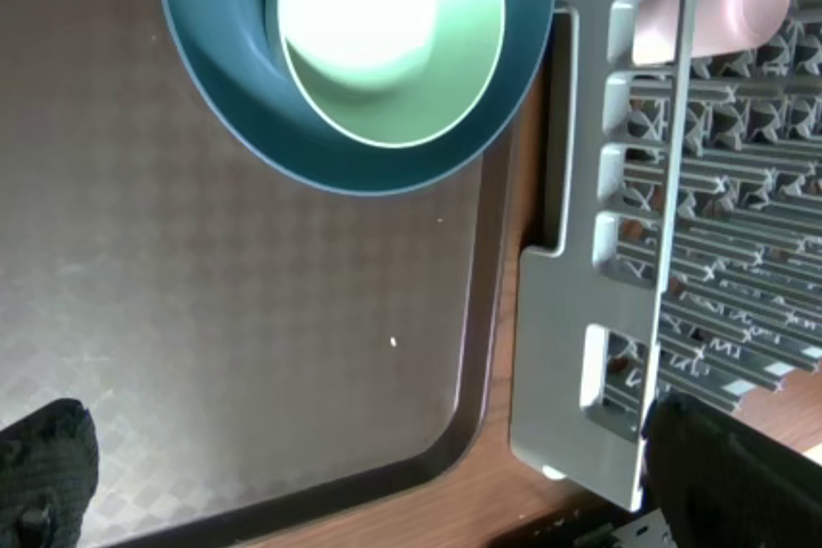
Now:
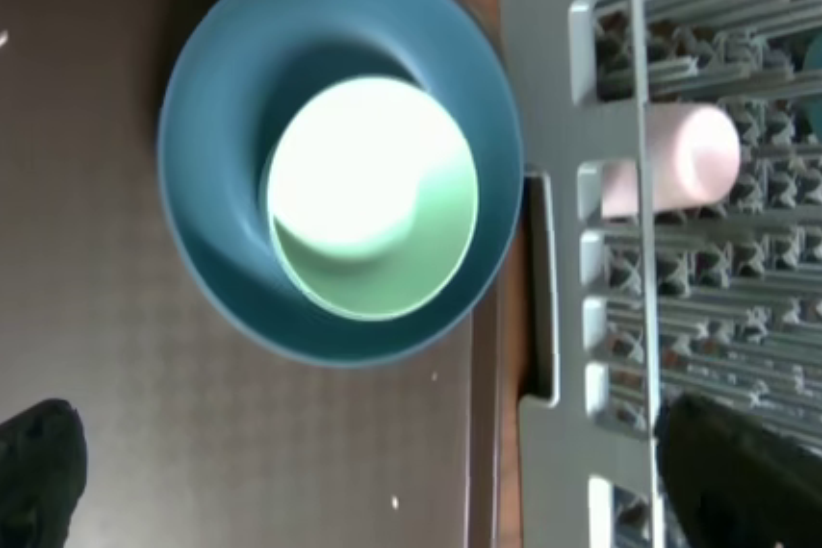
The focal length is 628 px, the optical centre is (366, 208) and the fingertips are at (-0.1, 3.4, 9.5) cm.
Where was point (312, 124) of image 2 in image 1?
out of view
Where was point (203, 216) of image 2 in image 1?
[204, 26]
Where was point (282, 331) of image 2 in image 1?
[291, 156]
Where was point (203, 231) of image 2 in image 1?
[205, 43]
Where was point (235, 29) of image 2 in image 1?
out of view
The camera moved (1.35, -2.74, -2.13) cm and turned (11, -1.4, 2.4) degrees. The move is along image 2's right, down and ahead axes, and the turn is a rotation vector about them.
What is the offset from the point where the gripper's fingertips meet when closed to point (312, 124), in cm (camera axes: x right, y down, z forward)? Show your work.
In image 1: out of view, so can't triangulate
Depth by eye ≈ 33.4 cm
Right of the camera = (x - centre x) × depth / focal length = (312 - 366) × 33.4 / 628 = -2.9 cm
Down from the camera = (y - centre y) × depth / focal length = (124 - 208) × 33.4 / 628 = -4.5 cm
From the fingertips = (right, down, depth) - fingertips = (-2.9, -4.5, 33.4) - (-0.1, 3.4, 9.5) = (-2.8, -7.9, 23.9) cm
Between the fingers? no
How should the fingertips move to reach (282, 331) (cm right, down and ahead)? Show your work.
In image 1: (291, 156)
Lens distortion: small
With the camera's turn undone = (291, 156) rotated by (-11, 1.4, -2.4) degrees = (307, 280)
Disparity in y = 280 - 331 = -51 px
Pixels from centre = 280 - 208 = 72 px
Depth = (focal length × move down - pixels from centre × move ahead) / disparity = (628 × (-2.74) - 72 × (-2.13)) / (-51) = (-1720.72 - (-153.36)) / (-51) = -1567.36 / (-51) = 30.7 cm
Right of the camera = (x - centre x) × depth / focal length = (282 - 366) × 30.7 / 628 = -4.1 cm
Down from the camera = (y - centre y) × depth / focal length = (331 - 208) × 30.7 / 628 = 6.0 cm
From the fingertips = (right, down, depth) - fingertips = (-4.1, 6.0, 30.7) - (-0.1, 3.4, 9.5) = (-4.0, 2.6, 21.2) cm
Between the fingers? no
